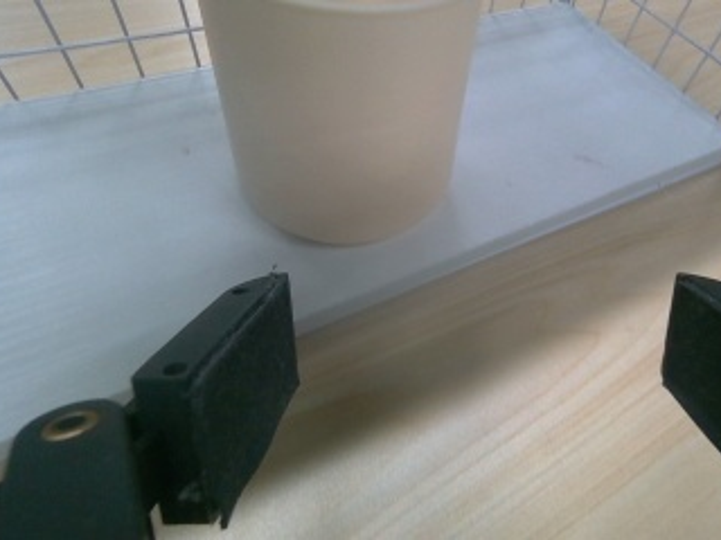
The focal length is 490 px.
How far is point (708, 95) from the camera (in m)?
0.307
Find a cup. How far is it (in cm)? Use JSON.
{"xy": [341, 70], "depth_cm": 12.4}
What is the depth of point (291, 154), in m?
0.147
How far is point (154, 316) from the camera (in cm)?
15.9
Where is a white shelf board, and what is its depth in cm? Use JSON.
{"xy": [109, 230], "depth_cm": 17.5}
